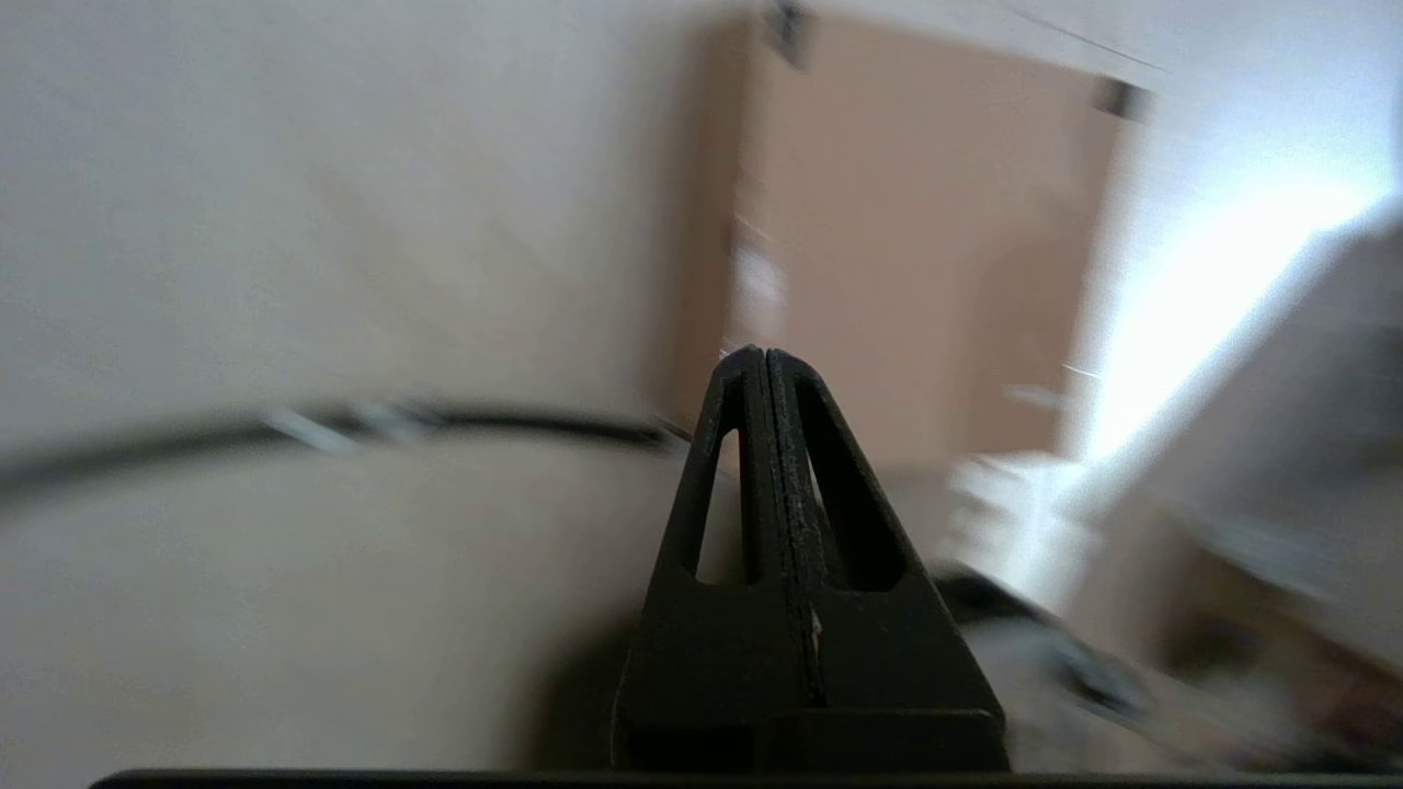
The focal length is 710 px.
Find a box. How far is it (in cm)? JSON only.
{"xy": [903, 162], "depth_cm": 51.2}
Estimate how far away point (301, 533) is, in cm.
54.8
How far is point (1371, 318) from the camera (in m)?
0.944
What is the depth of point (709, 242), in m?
0.547
